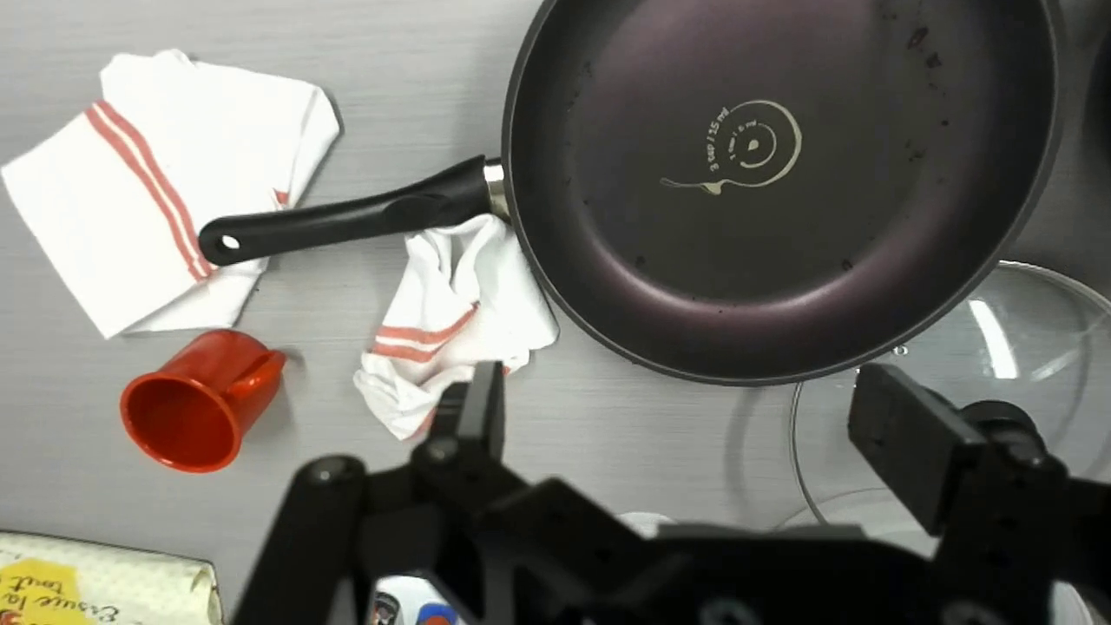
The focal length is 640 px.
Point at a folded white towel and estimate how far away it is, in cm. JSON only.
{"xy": [147, 191], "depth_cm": 47.4}
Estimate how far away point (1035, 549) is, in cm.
8.8
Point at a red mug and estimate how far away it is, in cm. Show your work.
Location: (209, 382)
Endpoints: (160, 369), (250, 427)
Apparent size = sqrt((250 - 160)**2 + (427 - 369)**2) = 107 px
Physical size ~ 7.6 cm
Depth = focal length * physical size / apparent size = 640 * 7.6 / 107 = 45.5 cm
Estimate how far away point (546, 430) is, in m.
0.553
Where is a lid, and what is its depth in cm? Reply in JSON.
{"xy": [1041, 355], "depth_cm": 47.0}
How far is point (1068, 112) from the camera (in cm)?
39.8
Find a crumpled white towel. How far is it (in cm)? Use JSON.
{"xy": [447, 312], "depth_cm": 43.2}
